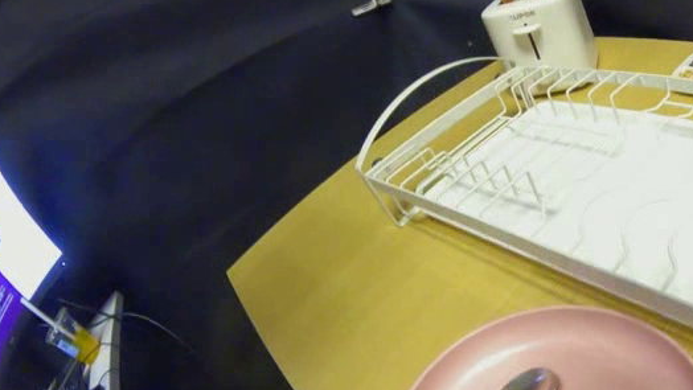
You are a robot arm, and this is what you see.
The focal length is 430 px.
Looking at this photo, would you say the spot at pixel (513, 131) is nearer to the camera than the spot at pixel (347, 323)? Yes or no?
no

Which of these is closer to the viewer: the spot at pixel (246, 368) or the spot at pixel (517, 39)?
the spot at pixel (517, 39)

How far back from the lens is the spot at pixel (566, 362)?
0.211 meters

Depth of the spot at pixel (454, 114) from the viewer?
0.459 meters

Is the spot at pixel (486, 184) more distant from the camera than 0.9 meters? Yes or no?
no

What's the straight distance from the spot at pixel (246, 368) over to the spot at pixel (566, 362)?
1.143 meters

